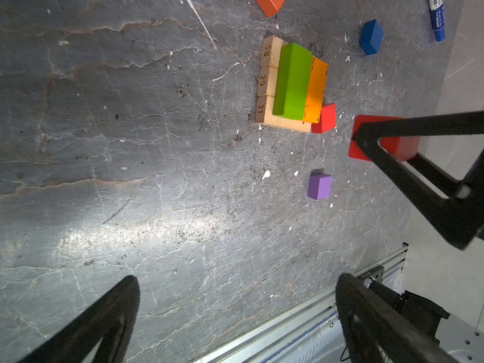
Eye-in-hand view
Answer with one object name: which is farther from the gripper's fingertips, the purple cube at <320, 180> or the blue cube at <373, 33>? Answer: blue cube
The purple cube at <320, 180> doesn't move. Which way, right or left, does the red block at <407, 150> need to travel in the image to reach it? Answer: left
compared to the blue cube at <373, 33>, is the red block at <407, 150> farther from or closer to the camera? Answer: closer
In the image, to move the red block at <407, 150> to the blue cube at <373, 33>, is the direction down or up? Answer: up
